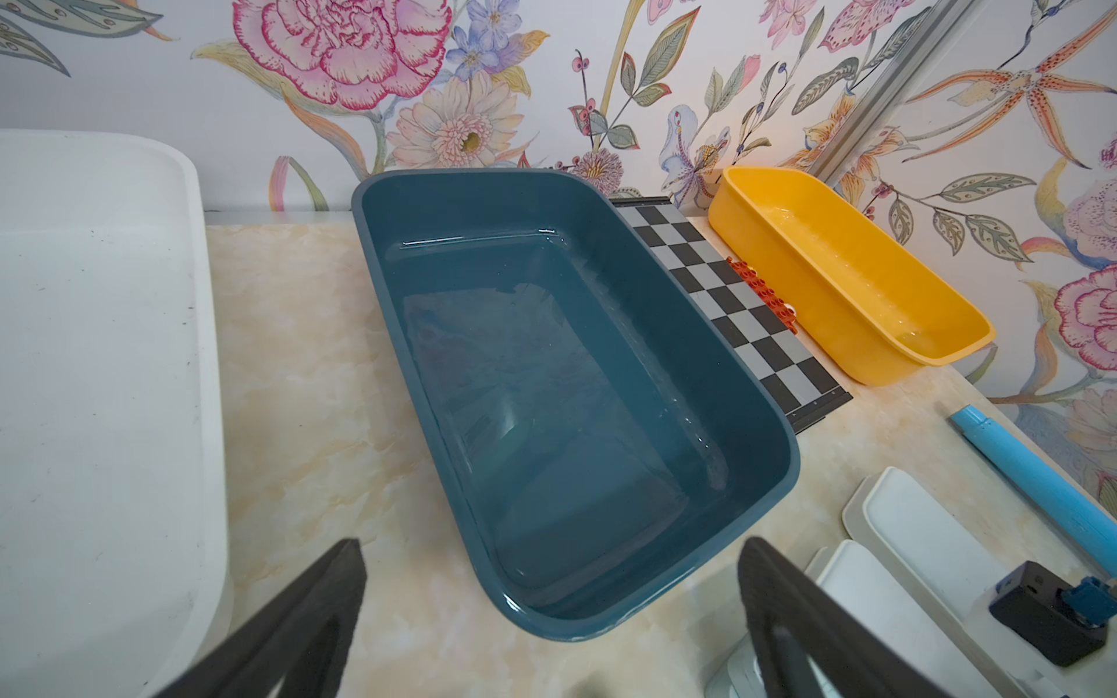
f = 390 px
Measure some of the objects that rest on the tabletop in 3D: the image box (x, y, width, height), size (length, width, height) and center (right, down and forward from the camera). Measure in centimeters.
1. dark teal plastic tray: [353, 169, 446, 472], [34.6, 24.7, 7.3], [-0.4, -0.7, 32.2] cm

